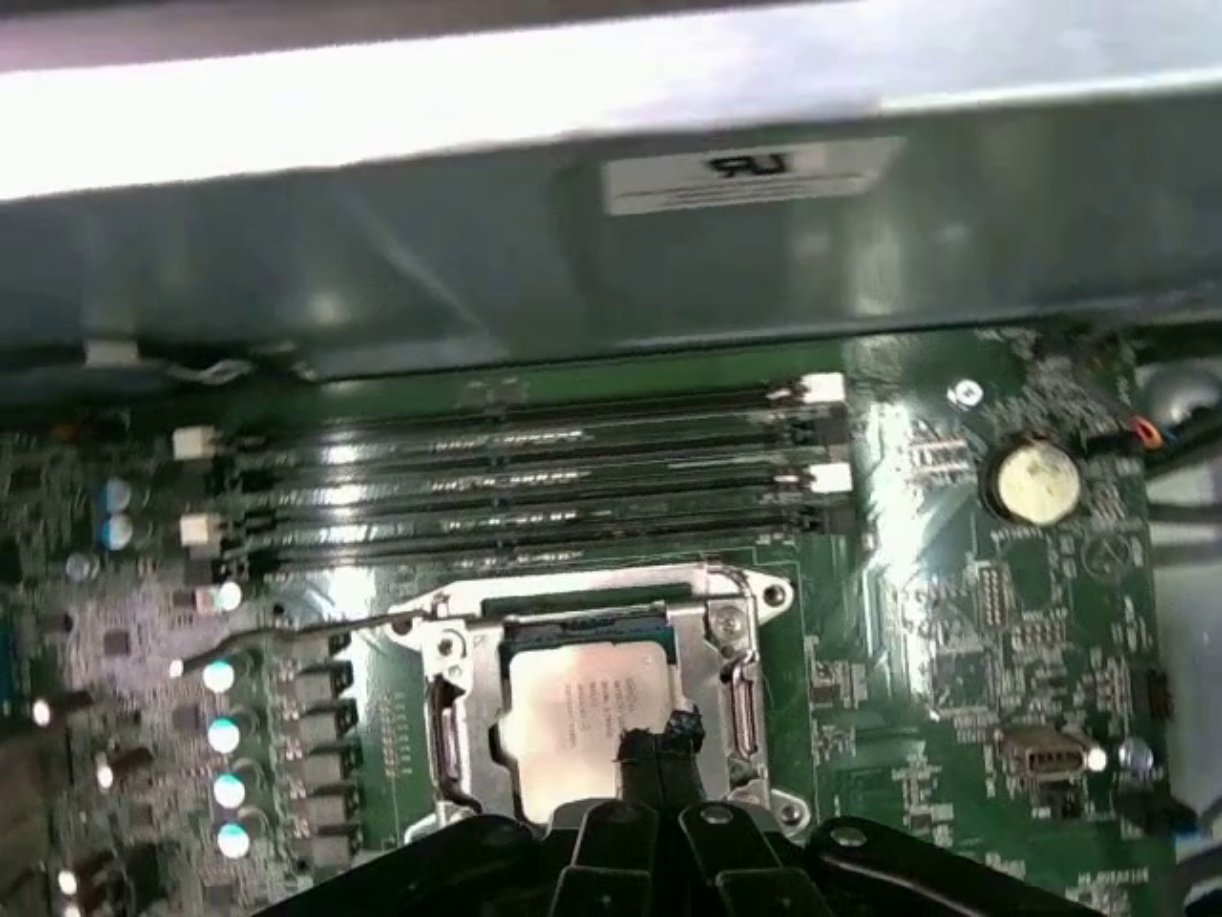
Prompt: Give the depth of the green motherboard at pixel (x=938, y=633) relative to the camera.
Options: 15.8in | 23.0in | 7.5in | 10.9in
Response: 7.5in

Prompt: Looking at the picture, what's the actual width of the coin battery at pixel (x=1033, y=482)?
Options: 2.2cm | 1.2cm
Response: 2.2cm

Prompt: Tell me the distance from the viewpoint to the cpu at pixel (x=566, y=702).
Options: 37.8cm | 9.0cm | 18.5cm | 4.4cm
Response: 18.5cm

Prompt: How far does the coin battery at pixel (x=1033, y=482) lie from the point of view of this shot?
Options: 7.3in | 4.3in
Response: 7.3in

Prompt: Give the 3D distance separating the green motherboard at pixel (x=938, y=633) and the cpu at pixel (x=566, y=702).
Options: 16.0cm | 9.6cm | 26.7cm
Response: 9.6cm

